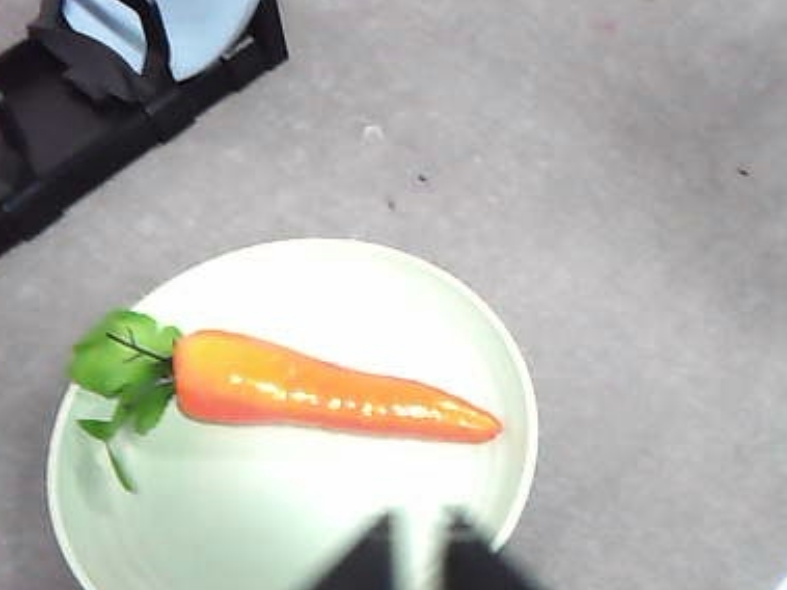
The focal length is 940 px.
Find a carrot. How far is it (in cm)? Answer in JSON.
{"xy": [235, 377], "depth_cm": 40.1}
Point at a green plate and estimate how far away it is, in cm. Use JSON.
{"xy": [235, 520], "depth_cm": 39.5}
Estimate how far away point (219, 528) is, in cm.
39.3
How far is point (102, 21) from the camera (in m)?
0.55
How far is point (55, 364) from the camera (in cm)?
44.8
